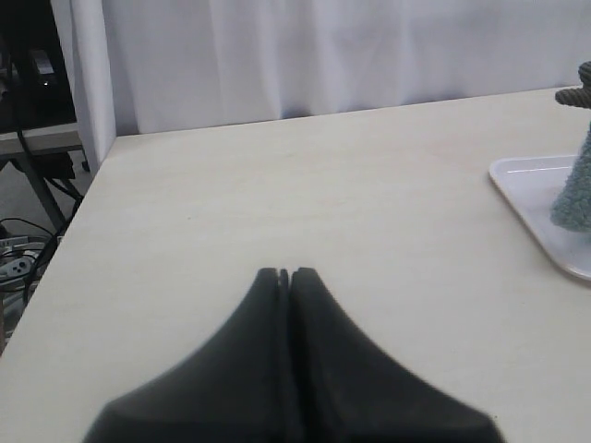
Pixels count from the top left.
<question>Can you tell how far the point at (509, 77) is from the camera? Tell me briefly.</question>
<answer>Somewhere near 68.5 centimeters.</answer>
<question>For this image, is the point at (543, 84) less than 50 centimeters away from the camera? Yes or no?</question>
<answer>no</answer>
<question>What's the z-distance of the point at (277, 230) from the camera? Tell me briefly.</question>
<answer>I'd estimate 44.9 centimeters.</answer>
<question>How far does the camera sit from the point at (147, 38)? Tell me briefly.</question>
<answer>Somewhere near 58.9 centimeters.</answer>
